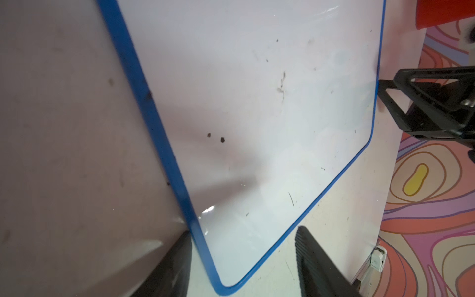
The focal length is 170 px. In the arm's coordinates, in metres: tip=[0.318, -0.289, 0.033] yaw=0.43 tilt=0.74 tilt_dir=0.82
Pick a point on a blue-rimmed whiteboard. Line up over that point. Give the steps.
Blue-rimmed whiteboard: pixel (256, 76)
Going straight down, the gripper lands at: (218, 223)
Gap right in the image ≈ 0.026 m
Gap up in the image ≈ 0.087 m
Image right, in the arm's axes = (cos(yaw), sin(yaw)) = (cos(0.43), sin(0.43)) = (0.909, 0.417)
Image up, in the arm's axes = (-sin(yaw), cos(yaw)) = (-0.417, 0.909)
Move = gap right × image right + gap up × image up = 0.026 × (0.909, 0.417) + 0.087 × (-0.417, 0.909) = (-0.013, 0.090) m
Goal = tip + move = (0.318, -0.289) + (-0.013, 0.090) = (0.305, -0.199) m
Length of the move = √((-0.013)² + 0.090²) = 0.091 m
Lined up before the move (within 0.02 m)? 0.091 ≥ 0.02, so no
